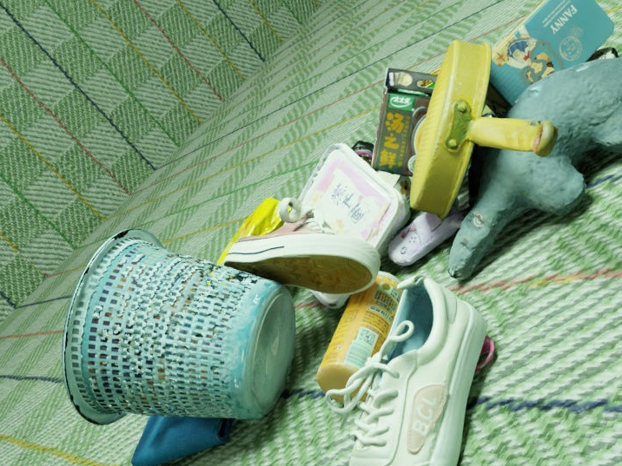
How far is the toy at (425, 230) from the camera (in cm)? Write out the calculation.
Edges: (389, 258), (457, 208)
Real span ≈ 10.0 cm
Span in the image = √((457 - 389)² + (258 - 208)²) = 84 px
Focal length ≈ 800 px
Depth = focal length · real span / span in the image = 800 · 10.0 / 84 = 95.2 cm
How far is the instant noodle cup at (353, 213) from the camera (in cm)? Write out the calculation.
Edges: (397, 175), (320, 302)
Real span ≈ 18.4 cm
Span in the image = √((397 - 320)² + (302 - 175)²) = 149 px
Depth = focal length · real span / span in the image = 800 · 18.4 / 149 = 98.8 cm
